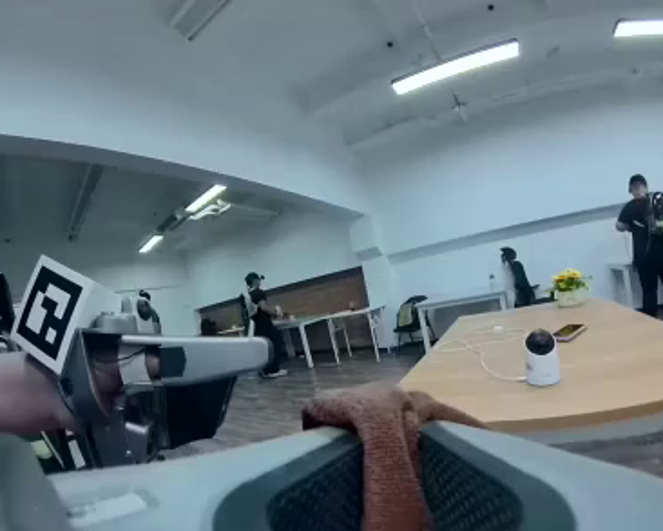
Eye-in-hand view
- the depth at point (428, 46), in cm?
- About 224.3 centimeters
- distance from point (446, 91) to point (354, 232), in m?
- About 2.279 meters
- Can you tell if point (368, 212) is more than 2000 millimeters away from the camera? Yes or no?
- Yes
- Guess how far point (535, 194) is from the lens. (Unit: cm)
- About 271.1 centimeters
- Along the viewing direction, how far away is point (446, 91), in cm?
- About 288.9 centimeters
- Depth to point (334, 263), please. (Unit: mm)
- About 4447 millimeters
